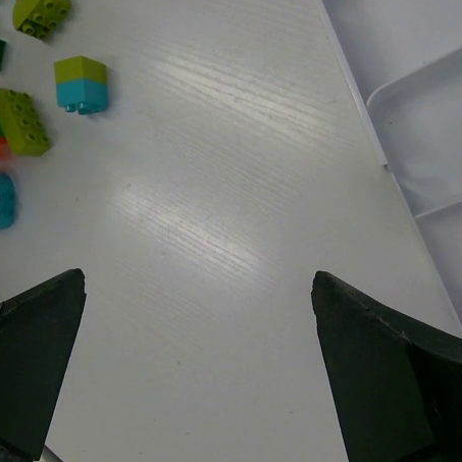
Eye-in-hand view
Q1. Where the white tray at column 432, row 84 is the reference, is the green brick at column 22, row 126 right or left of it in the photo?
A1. left

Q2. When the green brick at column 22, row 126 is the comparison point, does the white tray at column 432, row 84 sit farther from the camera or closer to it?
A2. closer

